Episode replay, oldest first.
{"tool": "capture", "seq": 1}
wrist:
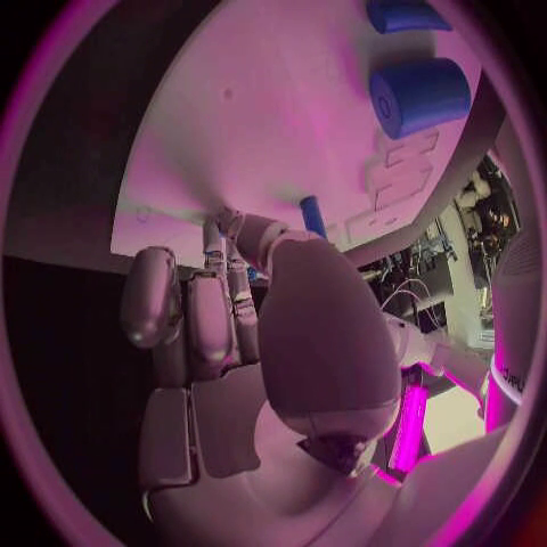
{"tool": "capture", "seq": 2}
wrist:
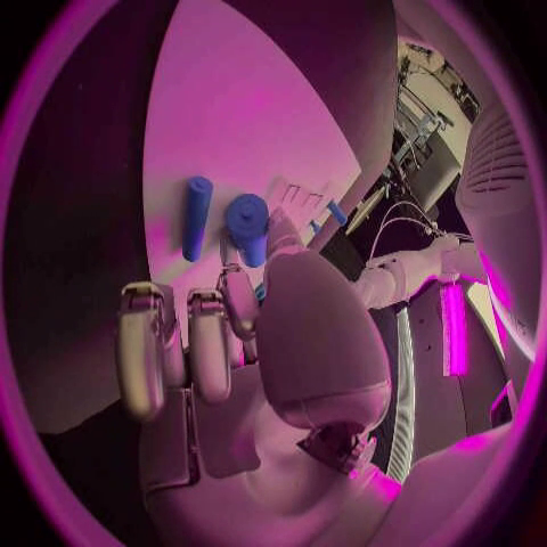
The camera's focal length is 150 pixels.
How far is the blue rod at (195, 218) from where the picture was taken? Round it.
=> 8 centimetres
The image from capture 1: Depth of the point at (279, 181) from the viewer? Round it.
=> 11 centimetres
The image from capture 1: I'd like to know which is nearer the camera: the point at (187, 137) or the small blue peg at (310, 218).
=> The point at (187, 137)
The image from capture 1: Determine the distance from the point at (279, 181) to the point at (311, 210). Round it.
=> 3 centimetres
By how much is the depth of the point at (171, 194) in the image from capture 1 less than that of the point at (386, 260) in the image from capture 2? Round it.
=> 25 centimetres
